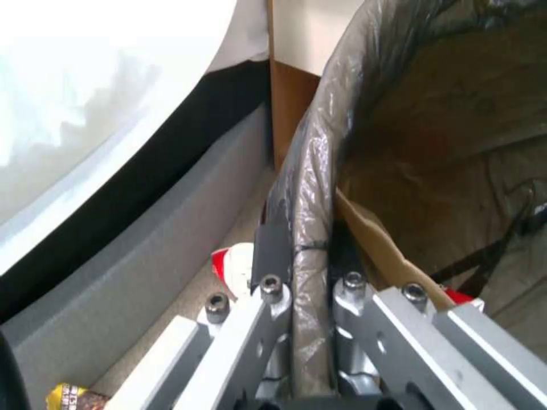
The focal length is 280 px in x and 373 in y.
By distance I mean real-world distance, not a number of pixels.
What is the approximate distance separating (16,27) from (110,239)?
0.286m

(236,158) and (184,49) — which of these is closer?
(184,49)

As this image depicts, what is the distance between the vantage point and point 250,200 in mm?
829

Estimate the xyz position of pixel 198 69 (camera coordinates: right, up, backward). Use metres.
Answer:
(-0.121, 0.167, -0.458)

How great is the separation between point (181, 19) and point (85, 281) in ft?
1.245

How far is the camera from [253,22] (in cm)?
62.9

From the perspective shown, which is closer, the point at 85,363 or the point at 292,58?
the point at 85,363

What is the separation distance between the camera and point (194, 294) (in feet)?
2.213

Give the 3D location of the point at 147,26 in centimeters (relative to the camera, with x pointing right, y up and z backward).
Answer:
(-18.1, 19.5, -40.4)

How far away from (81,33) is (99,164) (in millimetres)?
131

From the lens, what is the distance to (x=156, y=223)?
57.8cm

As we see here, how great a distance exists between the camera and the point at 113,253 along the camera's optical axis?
0.527 m

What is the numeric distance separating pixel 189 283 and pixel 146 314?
11.3cm

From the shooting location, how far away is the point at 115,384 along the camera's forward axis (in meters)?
0.561

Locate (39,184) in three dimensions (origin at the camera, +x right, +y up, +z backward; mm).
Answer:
(-308, 21, -368)

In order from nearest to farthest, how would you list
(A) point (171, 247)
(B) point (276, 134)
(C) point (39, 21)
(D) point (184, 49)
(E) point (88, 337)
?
(C) point (39, 21) < (D) point (184, 49) < (E) point (88, 337) < (A) point (171, 247) < (B) point (276, 134)

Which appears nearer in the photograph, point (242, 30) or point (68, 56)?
point (68, 56)

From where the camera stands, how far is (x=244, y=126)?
71.9 centimetres

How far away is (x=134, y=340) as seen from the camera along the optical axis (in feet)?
1.998

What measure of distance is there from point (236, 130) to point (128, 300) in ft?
1.242

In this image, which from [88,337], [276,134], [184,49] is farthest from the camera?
[276,134]

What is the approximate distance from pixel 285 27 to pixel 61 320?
0.629m

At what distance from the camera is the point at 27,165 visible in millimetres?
352
